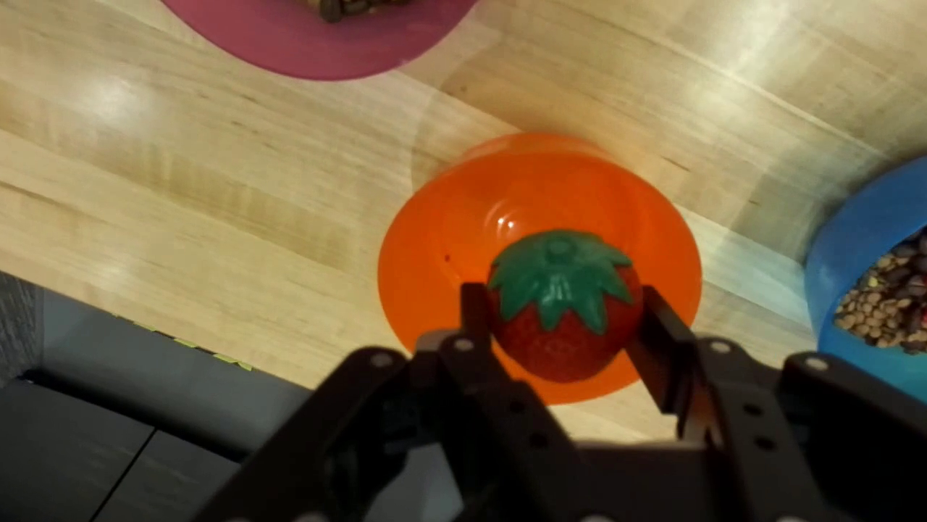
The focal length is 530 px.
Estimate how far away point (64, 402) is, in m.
1.888
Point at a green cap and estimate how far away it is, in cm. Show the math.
Position in the image: (560, 269)
Opposite edges: (491, 276), (626, 285)
Span in pixels = √((626 - 491)² + (285 - 276)²) = 135 px
Real span ≈ 3.6 cm
Distance = focal length · real span / span in pixels = 530 · 3.6 / 135 = 14.1 cm
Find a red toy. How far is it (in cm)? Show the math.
Position in the image: (565, 314)
Opposite edges: (564, 229), (564, 382)
Span in pixels = 382 - 229 = 153 px
Real span ≈ 4.2 cm
Distance = focal length · real span / span in pixels = 530 · 4.2 / 153 = 14.5 cm
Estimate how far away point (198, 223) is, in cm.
27.2
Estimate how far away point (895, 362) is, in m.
0.246
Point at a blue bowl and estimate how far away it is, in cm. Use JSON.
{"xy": [826, 291], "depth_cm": 19.5}
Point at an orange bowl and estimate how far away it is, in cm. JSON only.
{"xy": [428, 269], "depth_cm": 24.3}
